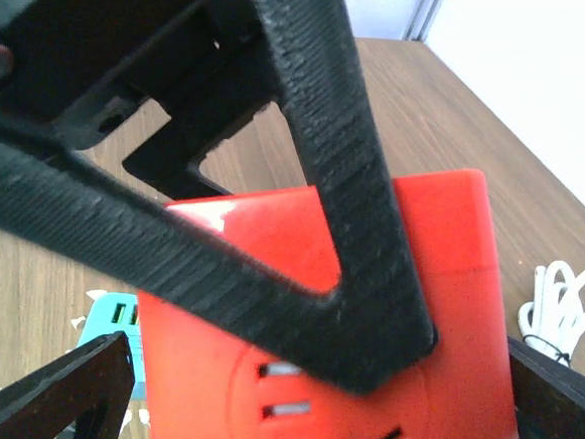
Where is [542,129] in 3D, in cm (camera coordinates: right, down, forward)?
(32.2, -11.6, 49.7)

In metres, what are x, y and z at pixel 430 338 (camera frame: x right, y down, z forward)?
(0.020, 0.017, 0.055)

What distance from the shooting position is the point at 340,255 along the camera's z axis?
5.2 cm

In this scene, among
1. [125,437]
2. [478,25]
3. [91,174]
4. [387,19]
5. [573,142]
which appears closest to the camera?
[91,174]

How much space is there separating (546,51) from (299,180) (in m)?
0.37

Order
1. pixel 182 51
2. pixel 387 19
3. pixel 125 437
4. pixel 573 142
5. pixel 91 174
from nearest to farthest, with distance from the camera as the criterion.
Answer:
1. pixel 91 174
2. pixel 182 51
3. pixel 125 437
4. pixel 573 142
5. pixel 387 19

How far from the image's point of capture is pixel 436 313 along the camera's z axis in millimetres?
64

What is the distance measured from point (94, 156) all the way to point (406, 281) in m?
0.35

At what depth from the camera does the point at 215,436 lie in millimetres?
64

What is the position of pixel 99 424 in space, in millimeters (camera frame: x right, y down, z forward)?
(-44, 46, 89)

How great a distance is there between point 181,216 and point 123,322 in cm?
18.9

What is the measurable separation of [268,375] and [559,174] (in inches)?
21.20

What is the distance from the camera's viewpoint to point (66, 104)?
5.5 cm

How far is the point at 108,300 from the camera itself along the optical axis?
0.23 meters

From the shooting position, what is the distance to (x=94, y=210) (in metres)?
0.05

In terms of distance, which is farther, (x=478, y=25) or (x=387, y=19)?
(x=387, y=19)

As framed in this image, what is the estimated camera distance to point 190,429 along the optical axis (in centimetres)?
6.4

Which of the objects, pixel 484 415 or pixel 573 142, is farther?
pixel 573 142

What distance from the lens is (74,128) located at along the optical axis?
9.1cm

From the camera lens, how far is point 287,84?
0.05 metres

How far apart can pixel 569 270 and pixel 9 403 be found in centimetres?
37.1

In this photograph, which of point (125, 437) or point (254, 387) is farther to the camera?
point (125, 437)

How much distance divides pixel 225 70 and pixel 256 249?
79 mm
